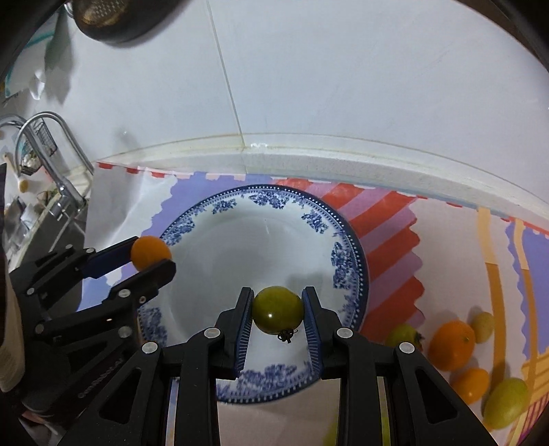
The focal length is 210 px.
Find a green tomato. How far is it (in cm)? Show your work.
Position in the image: (278, 310)
Edges: (254, 299), (301, 323)
Apparent size = √((301 − 254)² + (323 − 299)²) = 53 px
True size ≈ 2.8 cm
Depth = focal length × true size ÷ apparent size = 210 × 2.8 ÷ 53 = 11.1 cm
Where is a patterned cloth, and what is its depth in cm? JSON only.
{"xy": [395, 220], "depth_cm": 19.9}
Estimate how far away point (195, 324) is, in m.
0.163
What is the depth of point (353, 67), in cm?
13.5
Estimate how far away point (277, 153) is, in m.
0.229
